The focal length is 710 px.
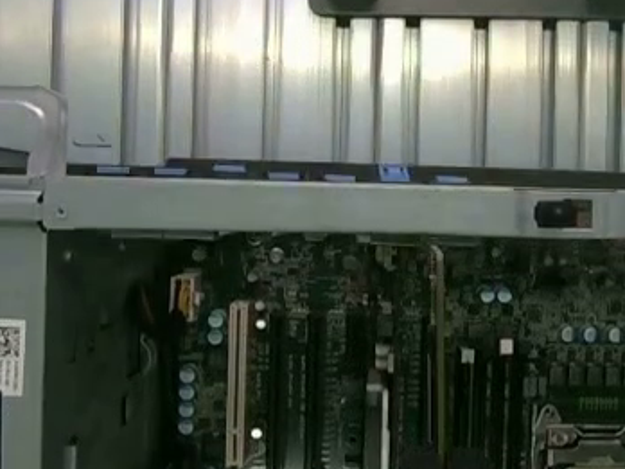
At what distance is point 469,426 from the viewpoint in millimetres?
385

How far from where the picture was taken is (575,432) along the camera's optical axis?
37.9 centimetres

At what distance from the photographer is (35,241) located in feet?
0.811

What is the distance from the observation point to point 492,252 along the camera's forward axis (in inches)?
14.68

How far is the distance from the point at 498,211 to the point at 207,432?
229 millimetres

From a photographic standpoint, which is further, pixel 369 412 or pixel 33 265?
pixel 369 412

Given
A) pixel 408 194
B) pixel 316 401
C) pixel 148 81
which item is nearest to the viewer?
pixel 408 194

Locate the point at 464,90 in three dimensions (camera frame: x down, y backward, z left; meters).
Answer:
(-0.083, -0.399, -0.087)

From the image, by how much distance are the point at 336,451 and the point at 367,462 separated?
0.058 feet

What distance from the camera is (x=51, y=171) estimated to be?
0.887 ft

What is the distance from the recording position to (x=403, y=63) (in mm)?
401

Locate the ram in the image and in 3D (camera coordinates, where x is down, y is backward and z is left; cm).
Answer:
(437, 340), at (5.7, -38.0, -6.7)

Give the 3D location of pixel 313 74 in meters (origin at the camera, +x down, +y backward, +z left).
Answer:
(-0.091, -0.405, -0.001)

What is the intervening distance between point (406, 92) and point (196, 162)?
0.407 ft

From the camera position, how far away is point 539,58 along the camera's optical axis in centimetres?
39.6

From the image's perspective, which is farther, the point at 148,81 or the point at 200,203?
the point at 148,81

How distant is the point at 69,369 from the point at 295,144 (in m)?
0.185

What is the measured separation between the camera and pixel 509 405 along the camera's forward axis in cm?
38.4
